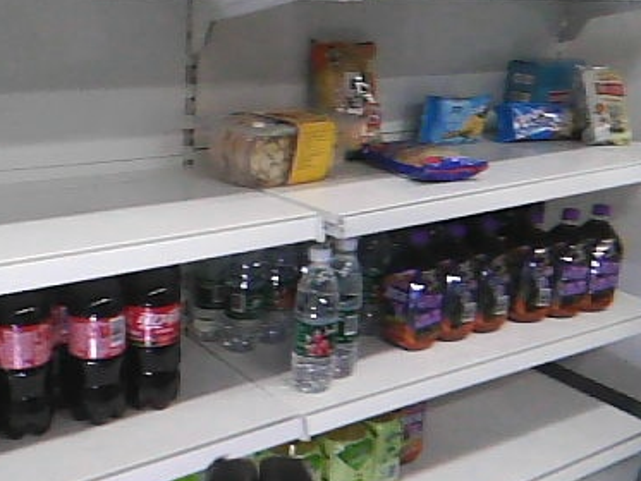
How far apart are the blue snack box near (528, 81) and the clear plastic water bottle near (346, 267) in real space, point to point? The real-world distance between the blue snack box near (528, 81) and the clear plastic water bottle near (346, 267) is approximately 0.705 meters.
